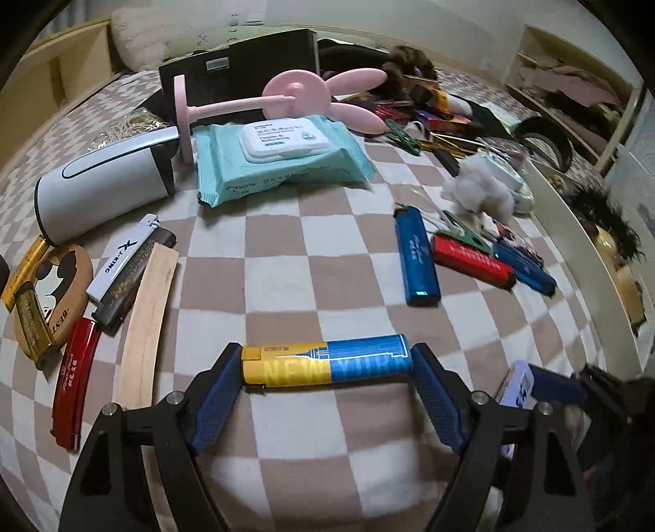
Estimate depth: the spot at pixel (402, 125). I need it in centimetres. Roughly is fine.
28
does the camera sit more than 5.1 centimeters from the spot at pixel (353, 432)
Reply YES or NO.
YES.
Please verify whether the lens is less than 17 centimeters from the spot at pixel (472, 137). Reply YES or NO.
NO.
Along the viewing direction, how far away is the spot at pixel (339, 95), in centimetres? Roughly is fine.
22
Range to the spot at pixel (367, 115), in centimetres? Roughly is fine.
23
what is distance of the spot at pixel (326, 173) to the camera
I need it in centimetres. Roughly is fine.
19
